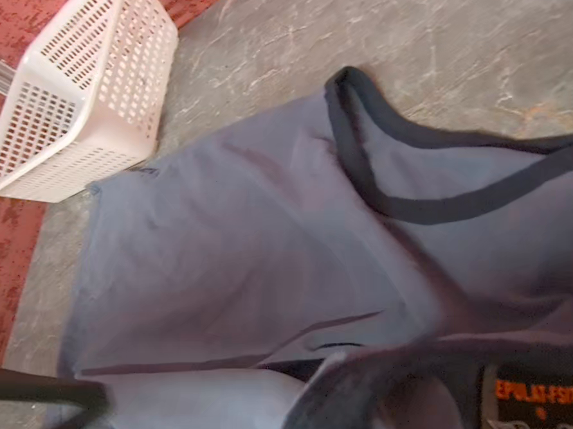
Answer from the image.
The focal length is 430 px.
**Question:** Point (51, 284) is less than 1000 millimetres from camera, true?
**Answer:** Yes.

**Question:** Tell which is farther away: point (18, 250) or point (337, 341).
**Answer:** Point (18, 250).

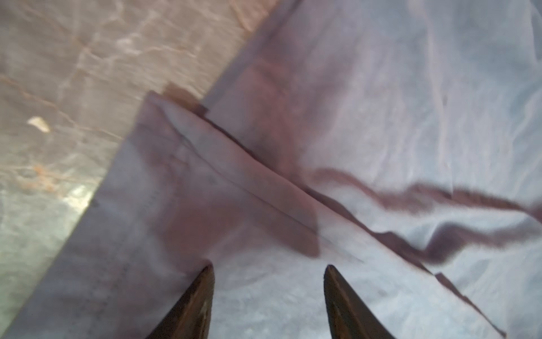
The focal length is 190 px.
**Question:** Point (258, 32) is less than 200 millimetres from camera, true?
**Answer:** Yes.

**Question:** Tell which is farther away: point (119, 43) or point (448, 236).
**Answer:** Point (448, 236).

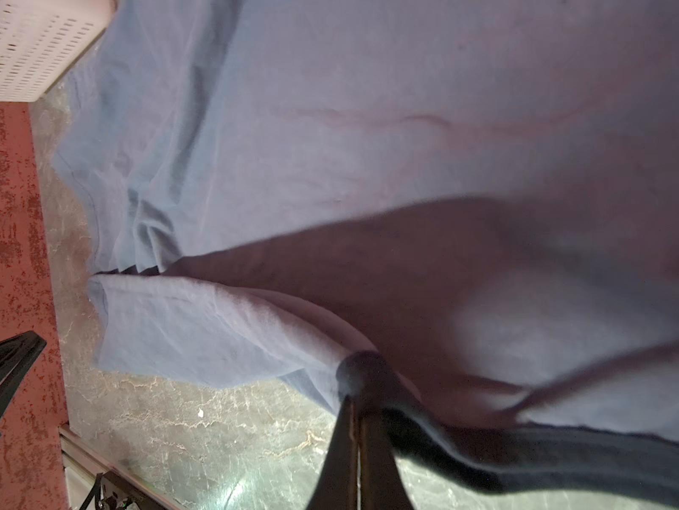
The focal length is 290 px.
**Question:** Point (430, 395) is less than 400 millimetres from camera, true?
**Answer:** Yes.

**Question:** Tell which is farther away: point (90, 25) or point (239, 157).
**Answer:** Point (90, 25).

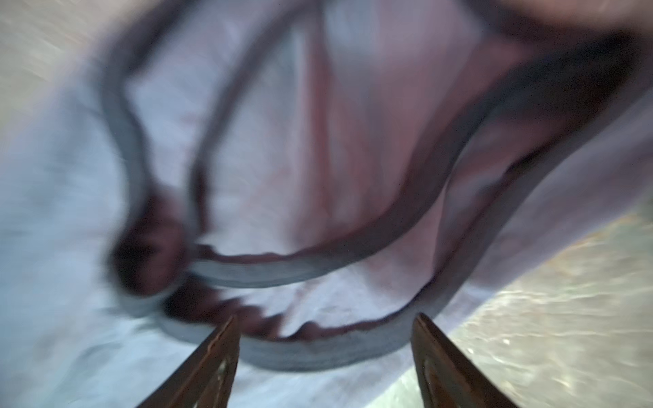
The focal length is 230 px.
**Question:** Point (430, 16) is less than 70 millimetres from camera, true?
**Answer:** No.

